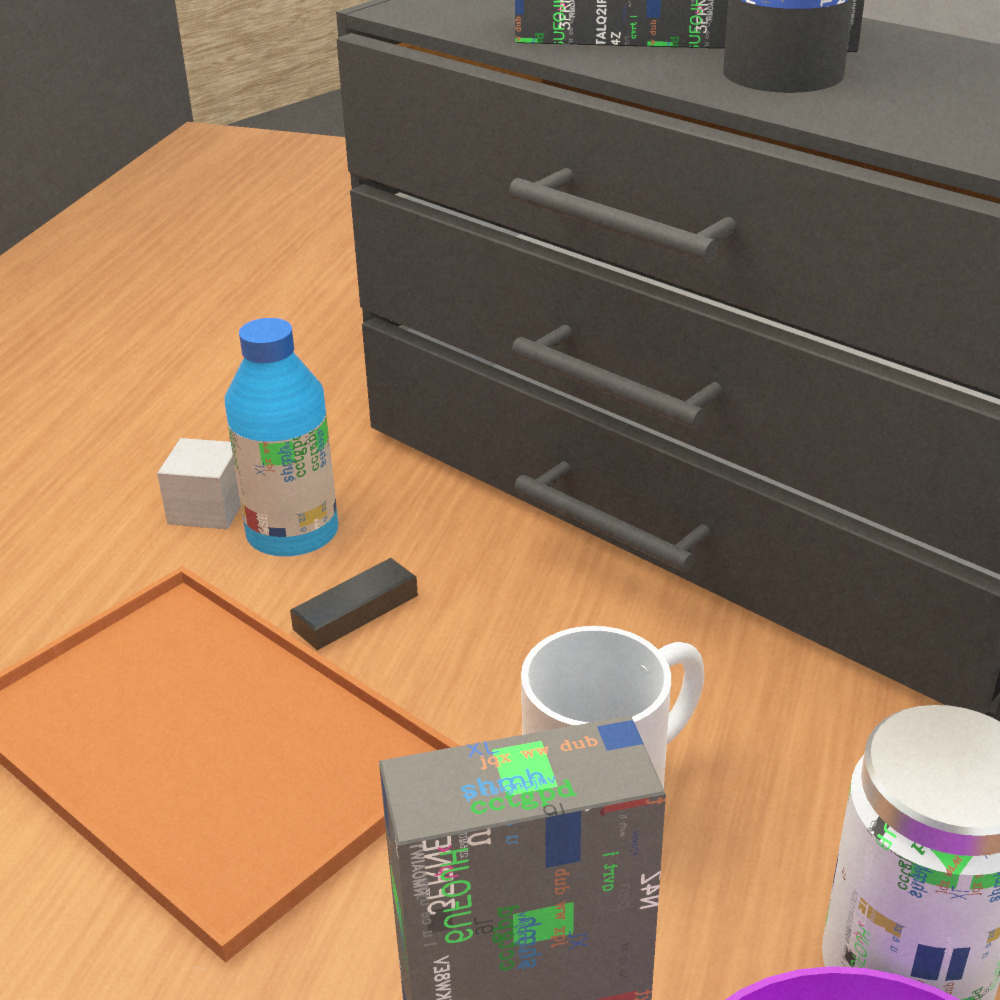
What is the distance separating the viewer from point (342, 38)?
31.02 inches

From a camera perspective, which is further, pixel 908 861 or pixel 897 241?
pixel 897 241

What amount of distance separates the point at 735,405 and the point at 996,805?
0.271 meters

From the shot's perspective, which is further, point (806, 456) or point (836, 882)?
point (806, 456)

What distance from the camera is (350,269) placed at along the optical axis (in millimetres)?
1164

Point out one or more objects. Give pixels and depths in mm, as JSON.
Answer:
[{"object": "bottle", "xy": [280, 444], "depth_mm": 795}]

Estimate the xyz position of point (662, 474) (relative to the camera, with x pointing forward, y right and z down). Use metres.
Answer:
(0.773, 0.091, -0.014)

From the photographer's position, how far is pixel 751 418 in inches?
27.99

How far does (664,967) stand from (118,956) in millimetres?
239

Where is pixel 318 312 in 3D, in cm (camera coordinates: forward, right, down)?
(110.2, -14.5, -15.0)

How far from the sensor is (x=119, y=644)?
773 mm

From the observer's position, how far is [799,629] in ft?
2.482

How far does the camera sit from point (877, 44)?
0.729m

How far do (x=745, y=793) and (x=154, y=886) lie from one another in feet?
0.930

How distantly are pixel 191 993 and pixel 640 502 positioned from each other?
1.189 ft

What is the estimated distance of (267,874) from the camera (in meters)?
0.639

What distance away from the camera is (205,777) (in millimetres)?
689

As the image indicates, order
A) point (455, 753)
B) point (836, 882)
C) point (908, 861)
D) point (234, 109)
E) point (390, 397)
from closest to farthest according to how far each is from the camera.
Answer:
1. point (455, 753)
2. point (908, 861)
3. point (836, 882)
4. point (390, 397)
5. point (234, 109)
